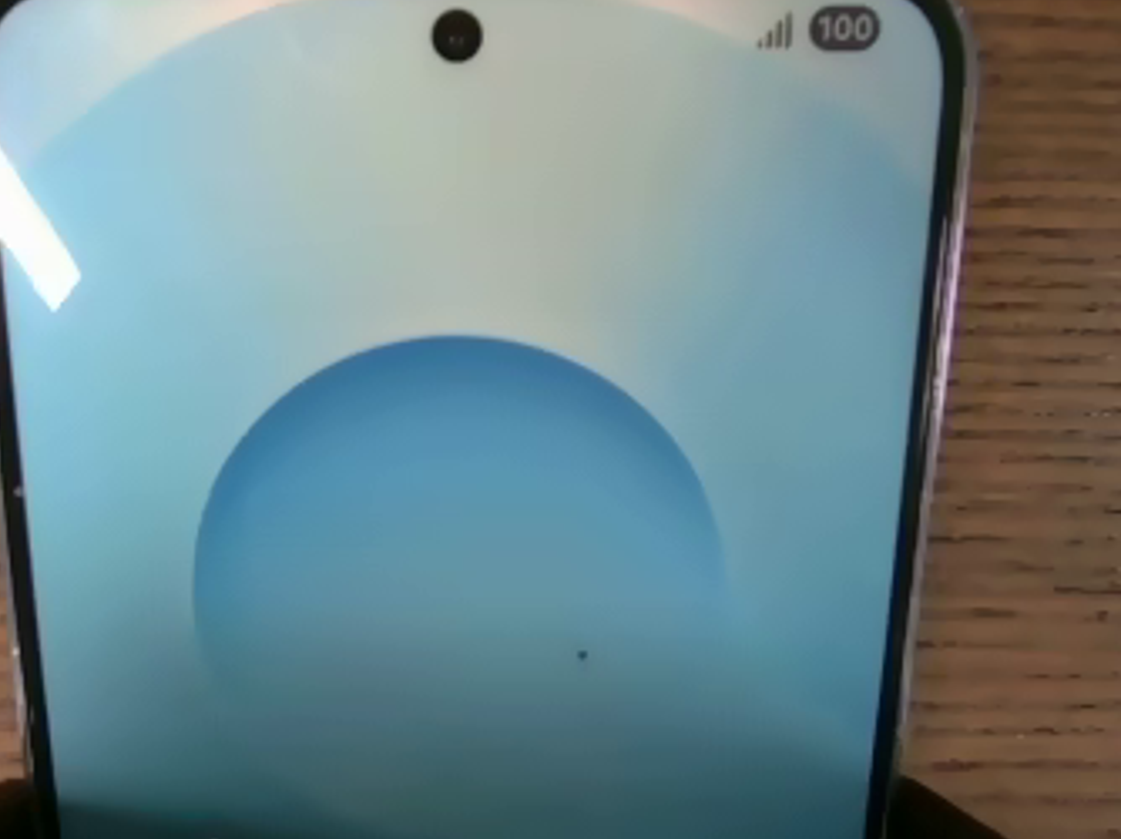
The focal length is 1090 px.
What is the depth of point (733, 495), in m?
0.081
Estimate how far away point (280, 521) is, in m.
0.082
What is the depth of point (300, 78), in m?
0.075
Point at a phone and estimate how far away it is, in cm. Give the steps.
Position in the image: (468, 229)
Edge pixels: (1, 500), (924, 500)
Apparent size = 924 − 1 = 923 px
Real size ≈ 7.0 cm
Depth = focal length × real size ÷ apparent size = 1090 × 7.0 ÷ 923 = 8.3 cm
